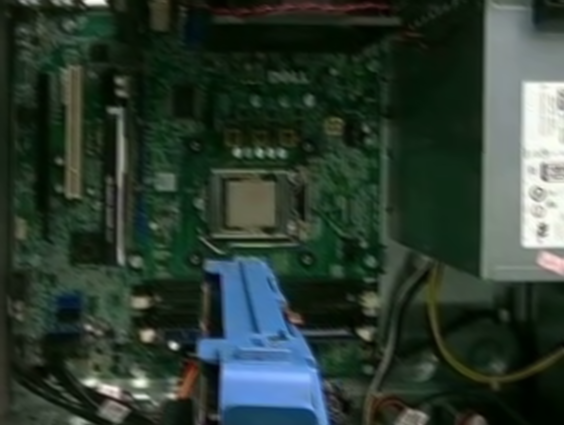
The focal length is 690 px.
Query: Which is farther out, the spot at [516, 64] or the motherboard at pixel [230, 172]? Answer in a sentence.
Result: The motherboard at pixel [230, 172], it's more distant.
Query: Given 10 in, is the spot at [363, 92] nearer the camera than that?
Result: Nope
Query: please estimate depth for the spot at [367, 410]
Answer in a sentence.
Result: The depth is 18.4 in.
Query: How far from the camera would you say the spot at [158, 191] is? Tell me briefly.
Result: Depth: 17.6 in.
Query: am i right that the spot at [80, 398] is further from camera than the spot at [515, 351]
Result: Nope
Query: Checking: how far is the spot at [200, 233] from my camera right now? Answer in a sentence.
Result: The depth is 17.9 in.
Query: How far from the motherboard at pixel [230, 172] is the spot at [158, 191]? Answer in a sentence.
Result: My estimate is 2.0 in.
